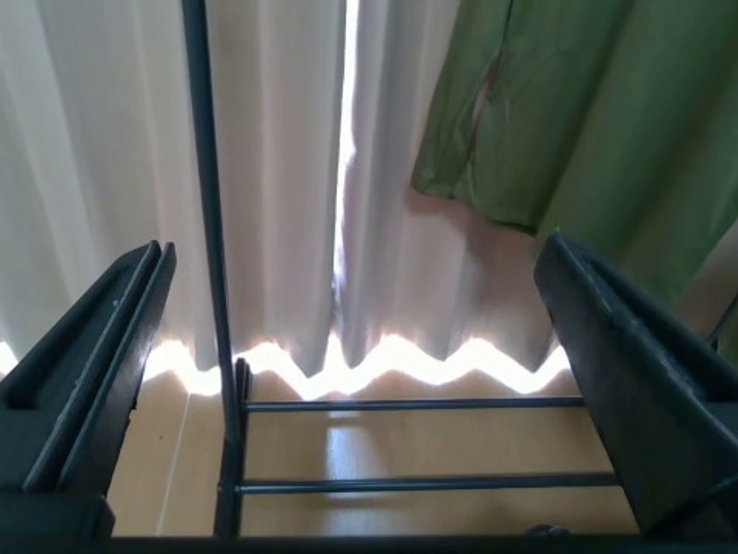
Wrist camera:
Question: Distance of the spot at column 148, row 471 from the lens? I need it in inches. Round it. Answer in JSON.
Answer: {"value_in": 32}

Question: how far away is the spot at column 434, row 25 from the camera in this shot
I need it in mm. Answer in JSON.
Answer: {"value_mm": 686}

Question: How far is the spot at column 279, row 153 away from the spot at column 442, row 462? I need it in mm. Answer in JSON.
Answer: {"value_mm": 586}

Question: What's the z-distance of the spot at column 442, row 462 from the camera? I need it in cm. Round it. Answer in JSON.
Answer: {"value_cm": 89}

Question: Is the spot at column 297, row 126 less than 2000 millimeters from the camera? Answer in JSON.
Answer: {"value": true}

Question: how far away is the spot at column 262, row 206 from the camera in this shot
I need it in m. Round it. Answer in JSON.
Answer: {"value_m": 0.85}

